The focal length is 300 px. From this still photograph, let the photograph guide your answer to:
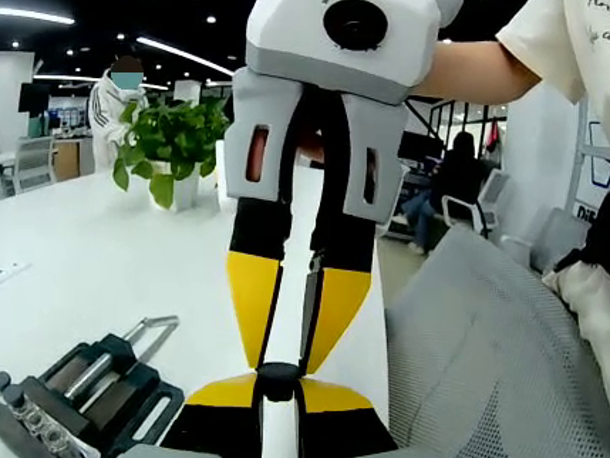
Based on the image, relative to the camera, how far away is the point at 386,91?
0.395ft

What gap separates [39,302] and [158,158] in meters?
0.48

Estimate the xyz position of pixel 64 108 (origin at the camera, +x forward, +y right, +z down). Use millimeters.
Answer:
(4009, -4477, -2435)

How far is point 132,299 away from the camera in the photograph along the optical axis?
13.87 inches

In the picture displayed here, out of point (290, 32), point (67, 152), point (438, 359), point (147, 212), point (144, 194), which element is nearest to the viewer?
point (290, 32)

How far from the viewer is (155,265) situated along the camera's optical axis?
0.45m

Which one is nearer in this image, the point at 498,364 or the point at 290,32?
the point at 290,32

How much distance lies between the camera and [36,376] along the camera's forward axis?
18.0 cm

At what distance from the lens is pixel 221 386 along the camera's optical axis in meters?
0.09

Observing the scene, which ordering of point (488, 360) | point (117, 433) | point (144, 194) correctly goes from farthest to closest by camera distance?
point (144, 194) > point (488, 360) > point (117, 433)

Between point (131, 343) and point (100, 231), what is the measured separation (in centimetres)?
44.5

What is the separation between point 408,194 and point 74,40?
19.590 ft

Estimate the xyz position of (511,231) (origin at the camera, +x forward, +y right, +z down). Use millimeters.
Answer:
(1843, 1539, -12)

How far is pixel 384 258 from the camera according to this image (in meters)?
2.50

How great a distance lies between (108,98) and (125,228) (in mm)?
1248

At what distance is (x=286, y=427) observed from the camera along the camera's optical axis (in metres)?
0.22

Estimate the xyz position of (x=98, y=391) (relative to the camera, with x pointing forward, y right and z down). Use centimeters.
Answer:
(17.8, -16.9, 13.5)

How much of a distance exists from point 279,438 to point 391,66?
264 millimetres

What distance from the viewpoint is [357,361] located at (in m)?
0.32

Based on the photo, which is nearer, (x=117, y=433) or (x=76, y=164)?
(x=117, y=433)

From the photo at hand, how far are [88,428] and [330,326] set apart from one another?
18.6 centimetres

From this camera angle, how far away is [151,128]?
0.65 m

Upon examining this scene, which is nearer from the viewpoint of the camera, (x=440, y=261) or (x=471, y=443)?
(x=471, y=443)
